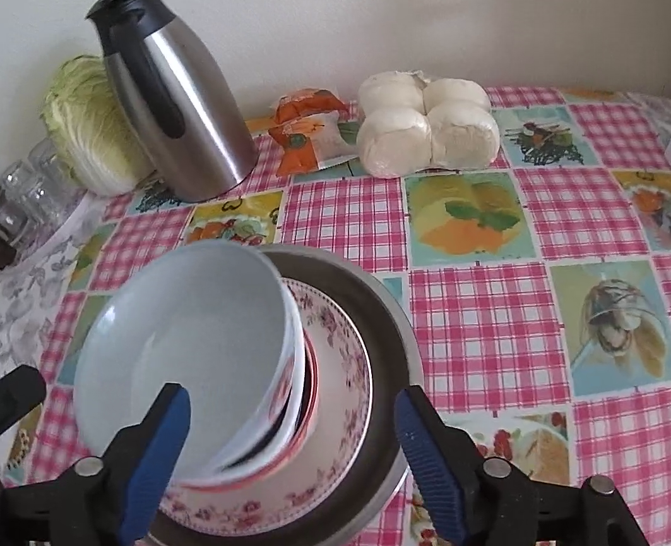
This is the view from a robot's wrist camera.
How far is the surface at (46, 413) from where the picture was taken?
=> About 314 mm
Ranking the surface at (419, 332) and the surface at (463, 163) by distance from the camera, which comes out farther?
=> The surface at (463, 163)
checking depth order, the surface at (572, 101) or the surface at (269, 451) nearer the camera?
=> The surface at (269, 451)
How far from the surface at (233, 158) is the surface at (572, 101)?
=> About 461 mm
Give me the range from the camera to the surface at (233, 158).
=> About 441 mm
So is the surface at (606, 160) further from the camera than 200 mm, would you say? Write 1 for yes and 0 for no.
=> 1
